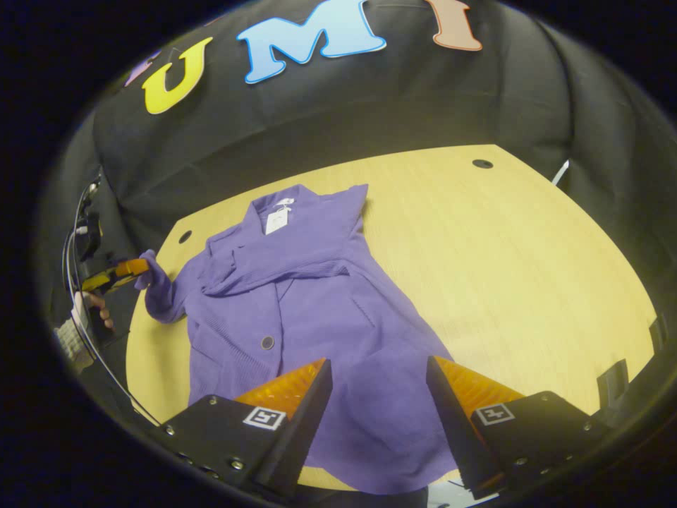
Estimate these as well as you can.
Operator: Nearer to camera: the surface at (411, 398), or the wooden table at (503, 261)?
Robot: The surface at (411, 398)
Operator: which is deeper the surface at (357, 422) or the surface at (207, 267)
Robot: The surface at (207, 267)
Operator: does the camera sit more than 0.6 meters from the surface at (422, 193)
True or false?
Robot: False
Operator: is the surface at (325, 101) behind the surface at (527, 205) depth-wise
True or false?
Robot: True
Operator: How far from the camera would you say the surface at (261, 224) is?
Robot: 0.474 meters
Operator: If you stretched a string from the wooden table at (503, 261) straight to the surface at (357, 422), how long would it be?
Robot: 0.294 meters
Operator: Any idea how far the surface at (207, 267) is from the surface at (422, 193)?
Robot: 0.453 meters
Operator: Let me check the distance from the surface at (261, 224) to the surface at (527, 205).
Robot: 0.549 meters
